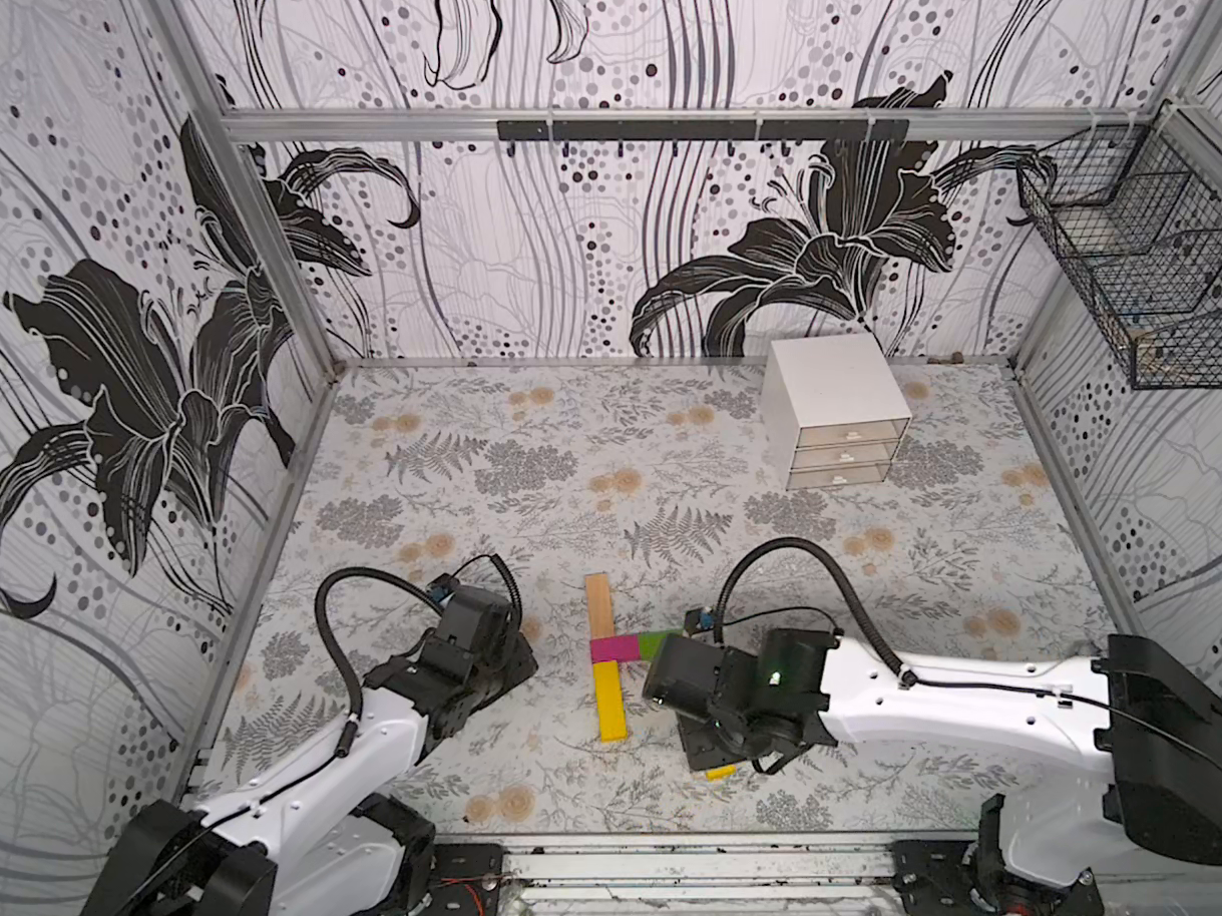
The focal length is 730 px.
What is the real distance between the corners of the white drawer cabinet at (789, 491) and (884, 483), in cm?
14.9
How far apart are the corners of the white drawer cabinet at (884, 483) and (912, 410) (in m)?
0.14
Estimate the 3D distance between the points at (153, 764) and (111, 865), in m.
0.52
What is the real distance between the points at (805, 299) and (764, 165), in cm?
24.4
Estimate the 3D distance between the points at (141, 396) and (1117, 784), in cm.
94.9
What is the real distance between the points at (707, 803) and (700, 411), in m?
0.57
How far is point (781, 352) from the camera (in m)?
1.05
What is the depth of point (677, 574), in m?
0.99
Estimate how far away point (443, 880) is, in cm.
74.8
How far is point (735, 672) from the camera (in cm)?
60.4
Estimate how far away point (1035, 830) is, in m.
0.59
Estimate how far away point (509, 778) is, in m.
0.82
